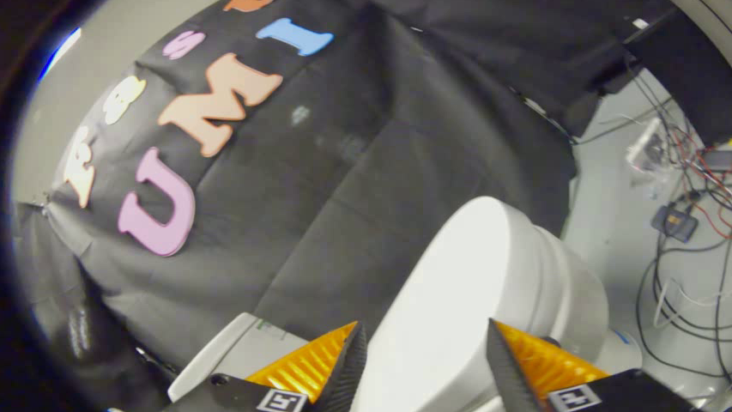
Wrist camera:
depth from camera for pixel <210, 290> Approx. 692 millimetres
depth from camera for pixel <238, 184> Approx. 751 millimetres
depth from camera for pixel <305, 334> Approx. 712 millimetres
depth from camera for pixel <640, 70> Approx. 511 millimetres
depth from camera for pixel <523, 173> Approx. 804 millimetres
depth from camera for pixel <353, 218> Approx. 785 millimetres
